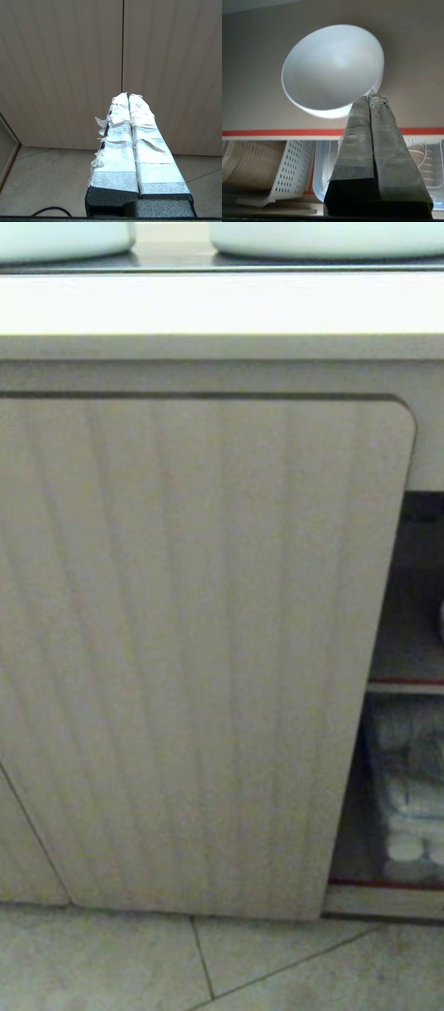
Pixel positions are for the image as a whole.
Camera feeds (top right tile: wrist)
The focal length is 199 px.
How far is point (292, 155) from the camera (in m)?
0.552
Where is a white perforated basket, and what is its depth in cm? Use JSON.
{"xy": [290, 166], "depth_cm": 54.5}
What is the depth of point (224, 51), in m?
0.362
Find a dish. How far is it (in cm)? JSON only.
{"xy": [331, 67], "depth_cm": 27.6}
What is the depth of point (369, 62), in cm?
25.4
